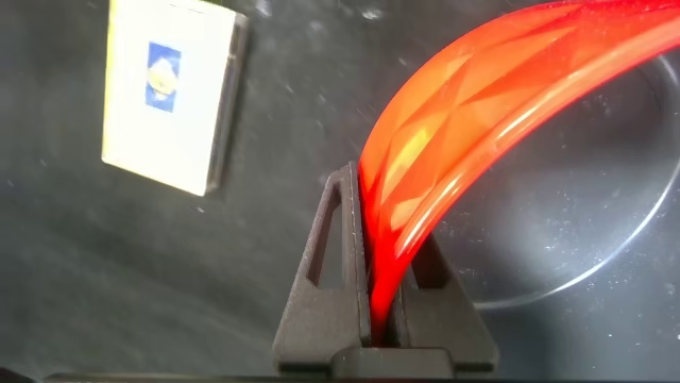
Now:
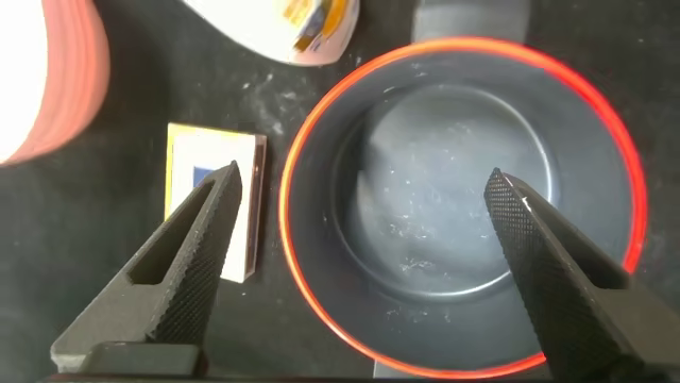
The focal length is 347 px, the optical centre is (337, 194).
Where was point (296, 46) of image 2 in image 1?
out of view
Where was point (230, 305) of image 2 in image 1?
[184, 221]
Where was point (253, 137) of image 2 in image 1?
[232, 13]
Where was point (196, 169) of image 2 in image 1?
[153, 46]
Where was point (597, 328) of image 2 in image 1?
on the gripper
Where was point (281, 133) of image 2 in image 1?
[266, 15]
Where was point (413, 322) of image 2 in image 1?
hidden
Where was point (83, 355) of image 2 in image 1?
on the gripper
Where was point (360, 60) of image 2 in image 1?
out of view
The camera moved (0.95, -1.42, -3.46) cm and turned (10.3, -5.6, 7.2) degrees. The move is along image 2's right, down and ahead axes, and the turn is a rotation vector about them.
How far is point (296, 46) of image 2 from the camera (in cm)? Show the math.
In image 1: out of view, so can't triangulate
Estimated depth ≈ 15.1 cm
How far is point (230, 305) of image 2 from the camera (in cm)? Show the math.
In image 1: (184, 221)
Lens distortion: small
Without the rotation = (184, 221) rotated by (-10.3, 5.6, -7.2) degrees = (227, 300)
Shift in y = 300 − 305 = -5 px, too small to triangulate
Estimated depth ≈ 25.2 cm
